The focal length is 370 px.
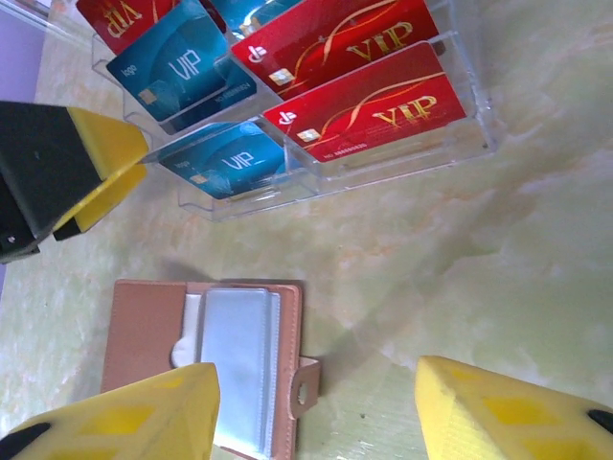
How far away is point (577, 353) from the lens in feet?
0.461

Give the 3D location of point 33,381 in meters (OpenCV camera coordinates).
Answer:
(-0.332, 0.182, 0.443)

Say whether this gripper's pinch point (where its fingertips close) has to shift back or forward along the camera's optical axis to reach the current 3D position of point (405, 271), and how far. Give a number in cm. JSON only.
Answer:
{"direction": "forward", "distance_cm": 9.4}

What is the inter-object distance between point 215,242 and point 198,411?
0.206 m

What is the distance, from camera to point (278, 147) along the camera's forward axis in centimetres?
21.1

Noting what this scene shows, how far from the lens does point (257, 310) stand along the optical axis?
0.765ft

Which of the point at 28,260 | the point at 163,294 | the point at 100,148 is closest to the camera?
the point at 100,148

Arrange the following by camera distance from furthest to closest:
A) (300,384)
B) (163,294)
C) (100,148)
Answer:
(163,294) → (300,384) → (100,148)

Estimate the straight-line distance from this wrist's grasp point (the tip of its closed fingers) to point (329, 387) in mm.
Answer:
120

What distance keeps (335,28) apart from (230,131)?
3.04 inches

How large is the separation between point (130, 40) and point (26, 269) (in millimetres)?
451

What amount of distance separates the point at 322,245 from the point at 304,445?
0.366ft

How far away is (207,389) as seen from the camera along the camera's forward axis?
8.6 centimetres

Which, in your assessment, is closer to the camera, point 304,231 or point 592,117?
point 592,117

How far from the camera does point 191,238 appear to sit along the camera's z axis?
298mm

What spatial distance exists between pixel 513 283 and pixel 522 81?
9.1cm

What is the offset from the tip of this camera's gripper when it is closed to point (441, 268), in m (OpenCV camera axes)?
(0.061, -0.018, 0.083)

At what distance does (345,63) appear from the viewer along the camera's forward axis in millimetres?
176

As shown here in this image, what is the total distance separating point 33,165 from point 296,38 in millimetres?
130

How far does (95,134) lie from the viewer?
178 millimetres

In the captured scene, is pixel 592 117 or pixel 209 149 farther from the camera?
pixel 209 149

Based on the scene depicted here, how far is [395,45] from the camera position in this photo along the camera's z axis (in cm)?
16.4

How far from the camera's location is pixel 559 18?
16.2 centimetres

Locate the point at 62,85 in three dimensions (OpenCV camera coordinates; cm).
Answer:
(-36.6, -21.5, 54.8)

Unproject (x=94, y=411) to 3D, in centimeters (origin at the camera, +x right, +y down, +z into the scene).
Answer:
(-4.0, 3.4, 6.9)

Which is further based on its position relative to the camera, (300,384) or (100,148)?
(300,384)

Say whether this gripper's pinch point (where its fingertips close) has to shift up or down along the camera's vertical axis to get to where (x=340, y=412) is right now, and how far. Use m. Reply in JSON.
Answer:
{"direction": "down", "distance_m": 0.059}
